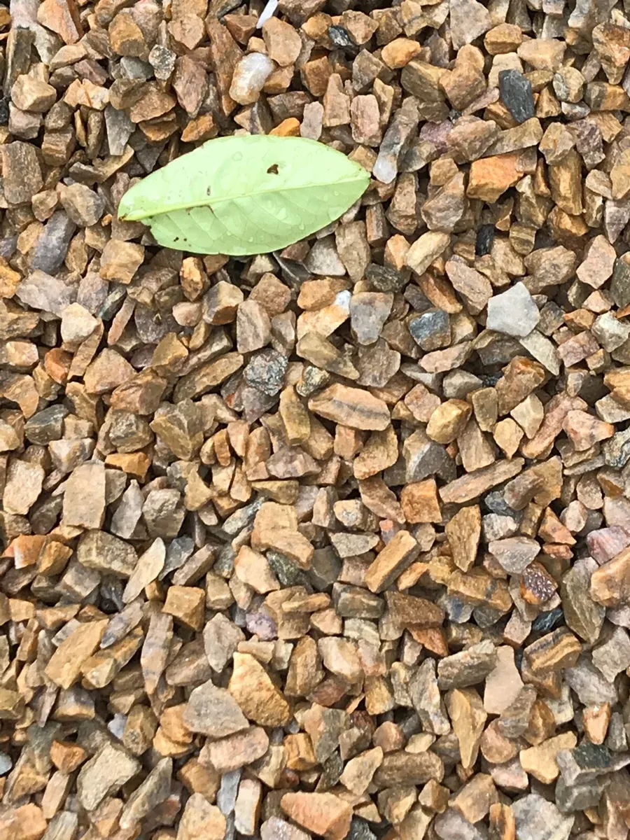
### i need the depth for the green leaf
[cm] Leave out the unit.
39.2

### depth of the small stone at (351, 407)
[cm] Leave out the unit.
38.2

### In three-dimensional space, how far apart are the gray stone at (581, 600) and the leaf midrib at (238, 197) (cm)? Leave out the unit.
17.5

